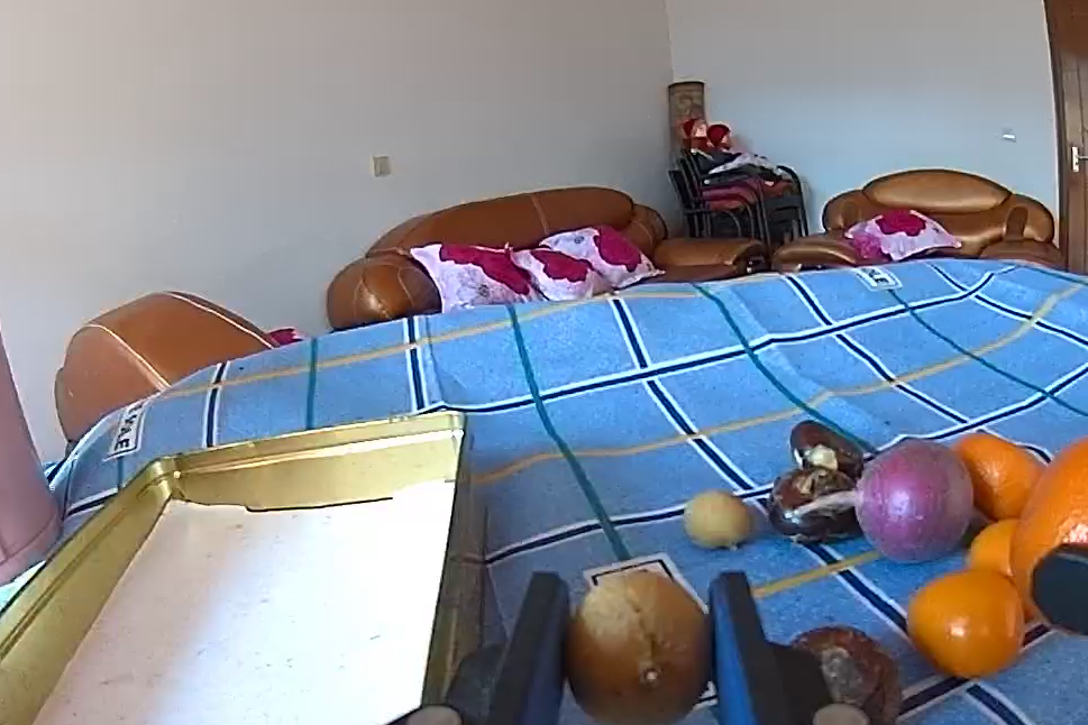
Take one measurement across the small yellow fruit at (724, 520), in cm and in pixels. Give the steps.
Physical size ≈ 3.2 cm
Endpoints: (683, 520), (756, 520)
Size in pixels = 756 - 683 = 73 px
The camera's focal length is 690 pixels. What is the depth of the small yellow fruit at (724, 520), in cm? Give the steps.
Depth = focal length × physical size / size in pixels = 690 × 3.2 / 73 = 30.2 cm
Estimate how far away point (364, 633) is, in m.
0.25
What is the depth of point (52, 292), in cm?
167.0
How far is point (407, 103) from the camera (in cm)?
278.8
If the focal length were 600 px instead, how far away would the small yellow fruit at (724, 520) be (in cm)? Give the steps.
Depth = focal length × physical size / size in pixels = 600 × 3.2 / 73 = 26.3 cm
